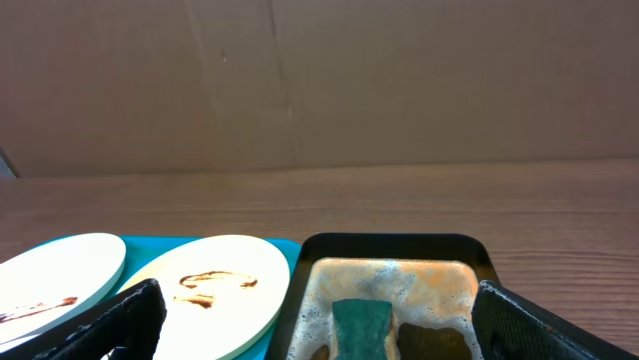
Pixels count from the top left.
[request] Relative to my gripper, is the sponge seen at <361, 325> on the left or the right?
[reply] right
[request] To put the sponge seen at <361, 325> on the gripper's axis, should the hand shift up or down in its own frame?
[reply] down
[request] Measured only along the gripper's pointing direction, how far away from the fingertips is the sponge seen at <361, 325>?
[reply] 12.0 cm
